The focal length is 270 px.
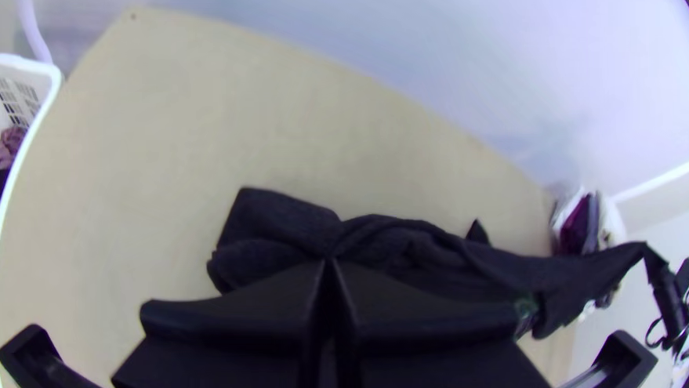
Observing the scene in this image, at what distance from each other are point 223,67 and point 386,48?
0.25 m

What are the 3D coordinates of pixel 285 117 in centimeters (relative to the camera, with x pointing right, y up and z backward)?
(-6.3, 8.2, -27.8)

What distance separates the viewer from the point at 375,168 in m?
0.31

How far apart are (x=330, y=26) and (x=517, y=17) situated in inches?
11.29

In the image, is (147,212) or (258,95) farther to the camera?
(258,95)

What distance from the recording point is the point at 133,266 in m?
0.17

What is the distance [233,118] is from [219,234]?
0.388 feet

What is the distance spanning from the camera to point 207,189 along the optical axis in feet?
0.72

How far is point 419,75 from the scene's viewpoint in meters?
0.42

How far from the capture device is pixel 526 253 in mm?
427

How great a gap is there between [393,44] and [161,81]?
0.33 m

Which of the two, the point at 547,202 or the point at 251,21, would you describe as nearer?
the point at 251,21

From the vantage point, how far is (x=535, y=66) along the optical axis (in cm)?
33.7

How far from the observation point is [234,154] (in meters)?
0.24

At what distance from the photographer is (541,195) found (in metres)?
0.53

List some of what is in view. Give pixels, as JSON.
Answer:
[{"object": "dark t-shirt", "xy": [284, 219]}]

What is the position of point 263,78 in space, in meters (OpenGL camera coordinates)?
(-0.091, 0.133, -0.281)

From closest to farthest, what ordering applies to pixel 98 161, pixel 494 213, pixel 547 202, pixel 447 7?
pixel 98 161
pixel 447 7
pixel 494 213
pixel 547 202
